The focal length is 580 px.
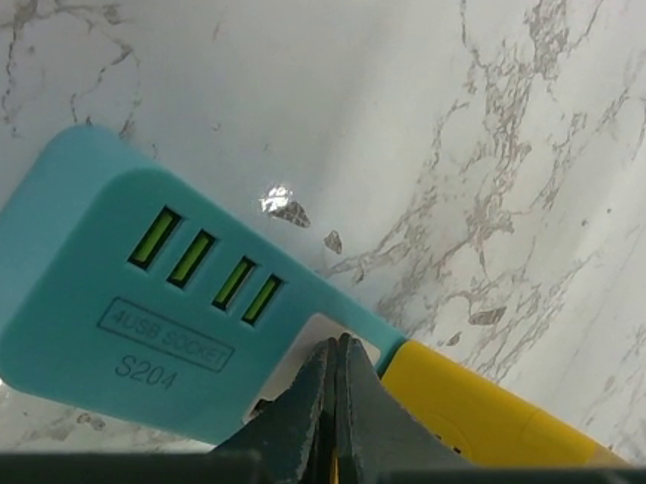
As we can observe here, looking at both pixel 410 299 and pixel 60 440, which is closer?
pixel 60 440

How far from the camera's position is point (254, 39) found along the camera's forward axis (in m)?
0.142

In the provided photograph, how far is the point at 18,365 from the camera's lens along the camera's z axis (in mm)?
102

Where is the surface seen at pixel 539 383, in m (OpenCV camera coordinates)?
(0.122, 0.079, 0.317)

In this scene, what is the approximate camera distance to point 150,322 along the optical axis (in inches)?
4.51

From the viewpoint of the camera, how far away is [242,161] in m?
0.152

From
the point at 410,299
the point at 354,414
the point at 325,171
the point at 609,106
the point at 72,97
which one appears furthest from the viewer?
the point at 609,106

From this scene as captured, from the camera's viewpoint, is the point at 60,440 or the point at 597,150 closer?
the point at 60,440

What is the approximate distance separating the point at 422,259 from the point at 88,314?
13.2 cm

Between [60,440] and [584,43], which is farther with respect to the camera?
[584,43]

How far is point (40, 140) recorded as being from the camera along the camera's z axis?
0.121 m

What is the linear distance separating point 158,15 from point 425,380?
4.54 inches

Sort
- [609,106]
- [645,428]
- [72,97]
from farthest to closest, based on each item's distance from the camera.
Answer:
1. [645,428]
2. [609,106]
3. [72,97]

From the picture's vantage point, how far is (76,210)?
0.102 m

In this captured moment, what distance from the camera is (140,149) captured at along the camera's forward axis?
0.441ft

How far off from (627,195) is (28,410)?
0.935 ft

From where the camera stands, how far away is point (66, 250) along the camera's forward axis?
0.329ft

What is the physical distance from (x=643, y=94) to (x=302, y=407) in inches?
9.75

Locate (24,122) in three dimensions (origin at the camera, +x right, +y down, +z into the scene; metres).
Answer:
(-0.059, -0.024, 0.118)

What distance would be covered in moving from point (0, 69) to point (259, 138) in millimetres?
60

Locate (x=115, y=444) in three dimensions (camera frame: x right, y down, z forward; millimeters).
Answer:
(-57, 56, 159)

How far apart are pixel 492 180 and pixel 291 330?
116mm

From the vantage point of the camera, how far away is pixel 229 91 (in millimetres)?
143
